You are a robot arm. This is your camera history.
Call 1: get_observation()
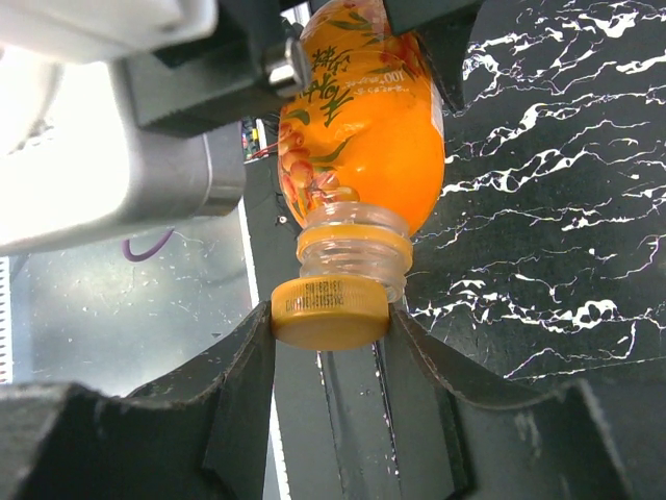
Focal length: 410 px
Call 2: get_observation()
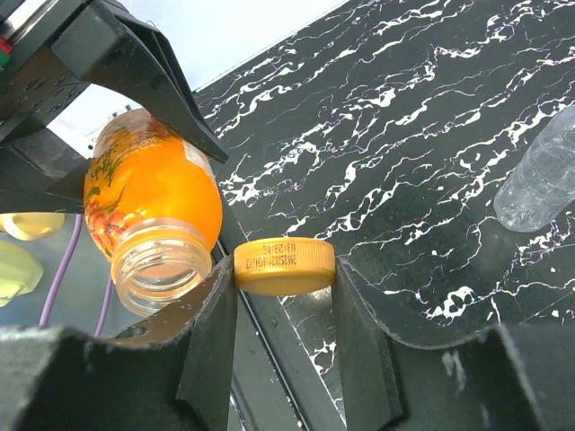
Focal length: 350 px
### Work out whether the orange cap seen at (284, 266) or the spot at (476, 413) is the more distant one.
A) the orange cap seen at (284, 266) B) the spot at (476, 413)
A

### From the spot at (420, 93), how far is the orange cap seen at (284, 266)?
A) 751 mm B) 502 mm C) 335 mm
B

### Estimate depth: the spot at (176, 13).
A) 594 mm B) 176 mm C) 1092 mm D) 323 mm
A

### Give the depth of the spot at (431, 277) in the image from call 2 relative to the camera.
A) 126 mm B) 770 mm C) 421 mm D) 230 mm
C

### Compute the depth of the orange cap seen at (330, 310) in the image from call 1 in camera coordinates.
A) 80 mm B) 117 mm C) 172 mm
B

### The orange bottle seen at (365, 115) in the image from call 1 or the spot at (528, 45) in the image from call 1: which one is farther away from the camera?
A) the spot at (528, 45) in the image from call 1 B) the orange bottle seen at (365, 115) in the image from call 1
A

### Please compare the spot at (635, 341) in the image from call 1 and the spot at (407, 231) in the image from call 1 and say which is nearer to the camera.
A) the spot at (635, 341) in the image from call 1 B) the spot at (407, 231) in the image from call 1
B

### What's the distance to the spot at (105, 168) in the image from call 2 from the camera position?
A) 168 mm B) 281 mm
A

